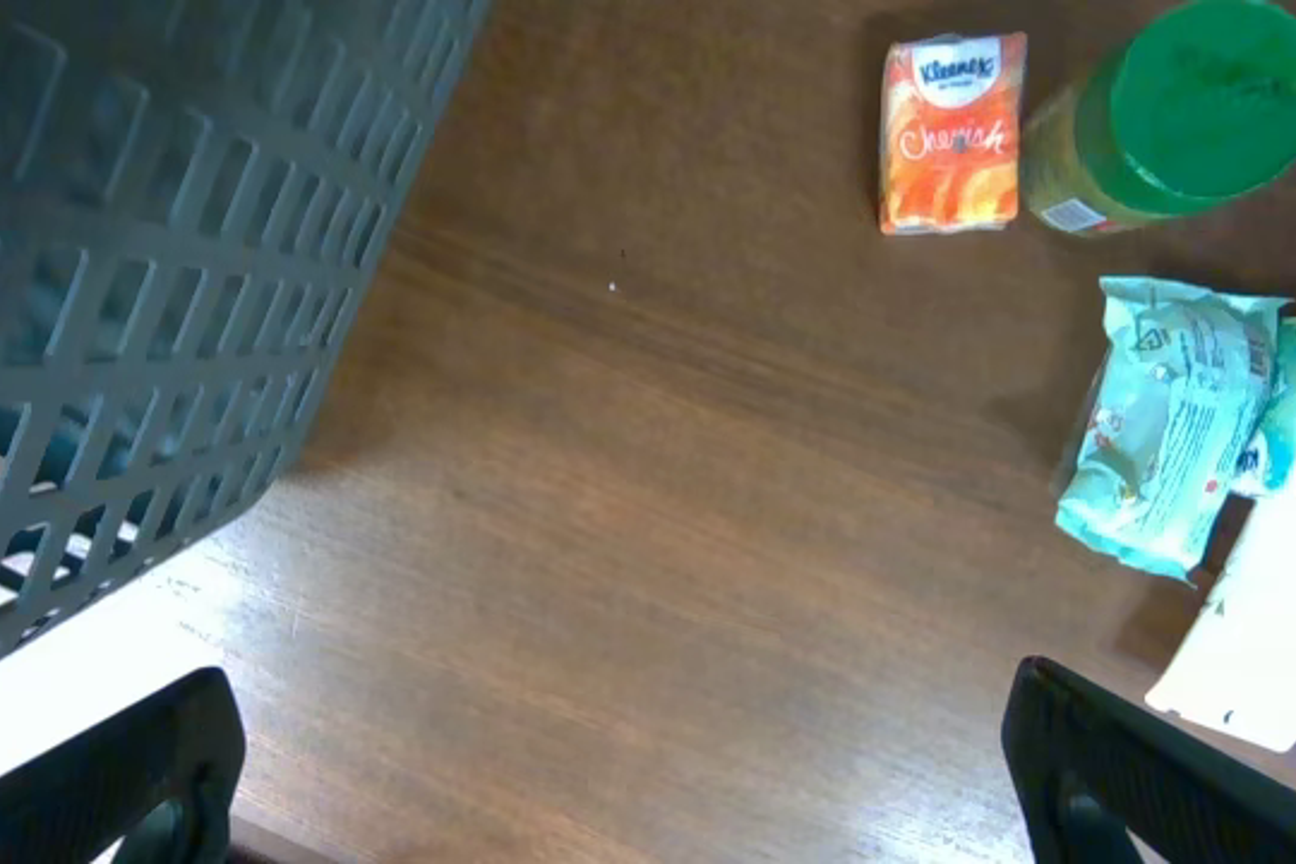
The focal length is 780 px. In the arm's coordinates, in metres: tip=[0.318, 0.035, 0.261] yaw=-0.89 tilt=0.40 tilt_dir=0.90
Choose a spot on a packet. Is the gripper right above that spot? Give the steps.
Packet: at (954, 75)
Where the gripper would land: (679, 470)
Error right in the picture ≈ 0.109 m
Error up in the picture ≈ 0.168 m
Picture right, in the arm's axes = (cos(yaw), sin(yaw)) = (cos(-0.89), sin(-0.89)) = (0.629, -0.777)
Picture up, in the arm's axes = (-sin(yaw), cos(yaw)) = (0.777, 0.629)
Move = error right · picture right + error up · picture up = 0.109 · (0.629, -0.777) + 0.168 · (0.777, 0.629) = (0.199, 0.021) m
Goal = tip + move = (0.318, 0.035) + (0.199, 0.021) = (0.517, 0.056) m
Distance to move = √(0.199² + 0.021²) = 0.200 m
Lined up (within 0.02 m)? 0.200 ≥ 0.02, so no
